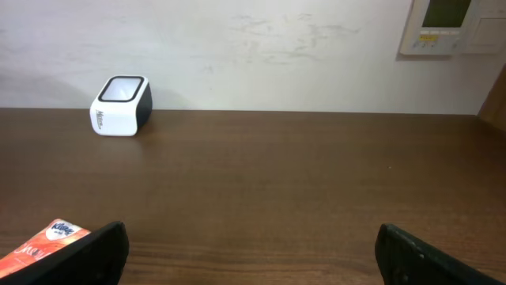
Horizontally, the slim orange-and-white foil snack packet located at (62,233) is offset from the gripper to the left.
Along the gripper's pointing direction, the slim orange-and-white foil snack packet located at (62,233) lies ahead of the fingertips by 5.1 inches.
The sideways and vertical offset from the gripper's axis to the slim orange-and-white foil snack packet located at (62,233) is 7.8 inches left and 5.0 inches down.
